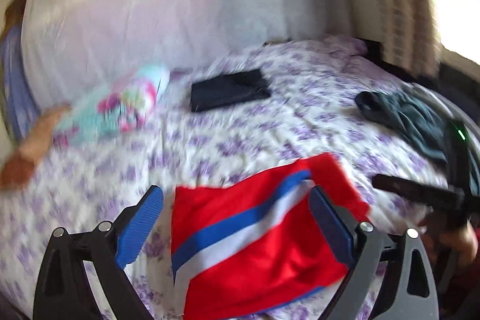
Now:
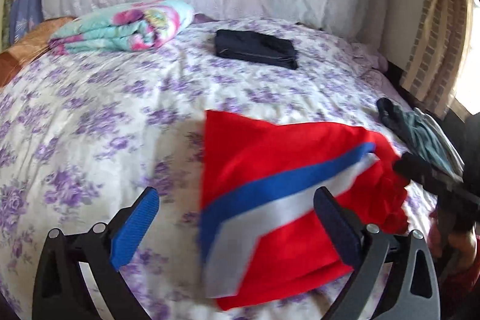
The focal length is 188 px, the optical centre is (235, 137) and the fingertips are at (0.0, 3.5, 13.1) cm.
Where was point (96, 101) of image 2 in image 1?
[104, 194]
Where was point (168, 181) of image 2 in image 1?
[160, 245]
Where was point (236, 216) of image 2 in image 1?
[192, 258]
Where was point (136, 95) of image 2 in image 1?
[131, 180]
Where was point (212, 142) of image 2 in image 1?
[178, 215]
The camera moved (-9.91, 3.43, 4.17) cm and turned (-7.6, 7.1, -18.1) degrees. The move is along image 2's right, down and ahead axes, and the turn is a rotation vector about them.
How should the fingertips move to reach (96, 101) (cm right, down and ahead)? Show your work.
Same point in image 1: (104, 194)
Lens distortion: too large to triangulate
Depth by eye: about 20.8 cm
Right of the camera: about -19.7 cm
Down from the camera: about -5.0 cm
Offset = (right, down, depth) - fingertips = (-19.7, -5.0, 20.8) - (0.0, 3.5, 13.1) = (-19.7, -8.5, 7.7) cm
Is that point where the fingertips would close? no
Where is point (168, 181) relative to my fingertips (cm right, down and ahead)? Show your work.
Same point in image 1: (160, 245)
Lens distortion: too large to triangulate
Depth by eye: about 16.1 cm
Right of the camera: about -6.1 cm
Down from the camera: about 4.1 cm
Offset = (right, down, depth) - fingertips = (-6.1, 4.1, 16.1) - (0.0, 3.5, 13.1) = (-6.1, 0.6, 3.0) cm
Is that point where the fingertips would close? no
